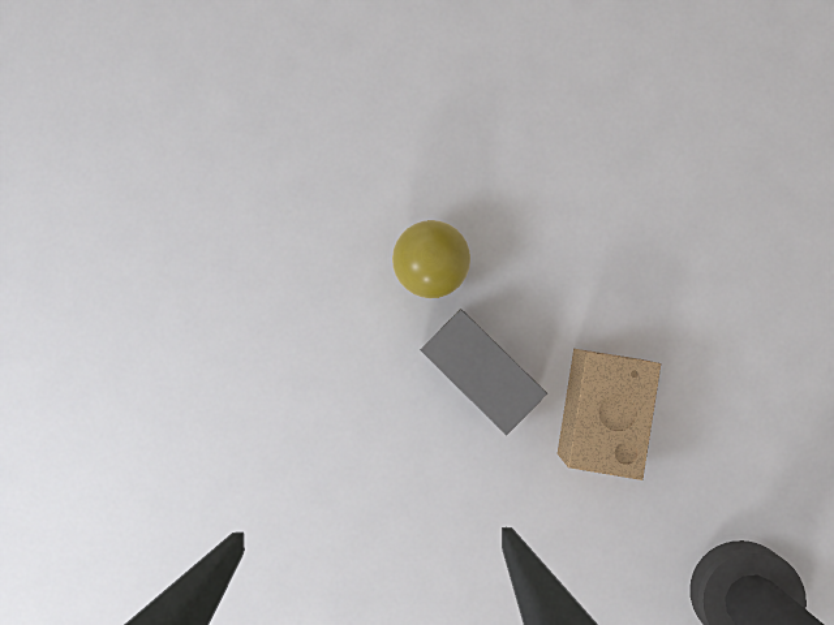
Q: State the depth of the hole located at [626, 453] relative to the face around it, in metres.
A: 0.004
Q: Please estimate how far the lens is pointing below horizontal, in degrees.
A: 87
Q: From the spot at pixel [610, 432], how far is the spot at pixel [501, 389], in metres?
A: 0.095
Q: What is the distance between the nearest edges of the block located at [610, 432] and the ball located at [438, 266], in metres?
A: 0.115
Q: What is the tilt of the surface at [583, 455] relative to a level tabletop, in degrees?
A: 0
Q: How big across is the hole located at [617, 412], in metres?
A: 0.030
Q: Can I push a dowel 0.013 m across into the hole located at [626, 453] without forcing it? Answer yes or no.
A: Yes
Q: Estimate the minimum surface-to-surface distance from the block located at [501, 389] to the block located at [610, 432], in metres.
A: 0.025
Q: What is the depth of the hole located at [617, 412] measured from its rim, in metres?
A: 0.003
